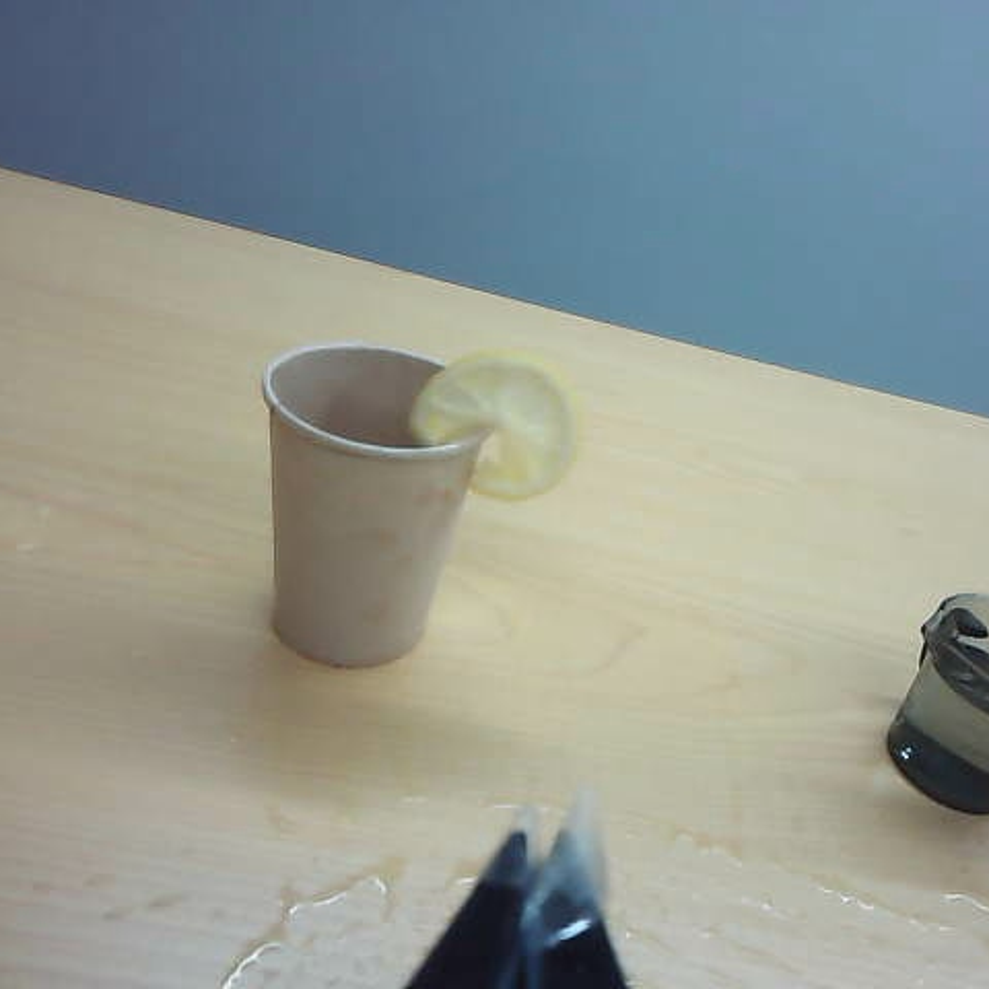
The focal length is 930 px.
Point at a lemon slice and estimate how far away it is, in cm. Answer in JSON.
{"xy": [501, 392], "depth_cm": 29.5}
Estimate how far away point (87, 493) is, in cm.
36.8
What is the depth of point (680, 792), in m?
0.316
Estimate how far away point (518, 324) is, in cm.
65.8
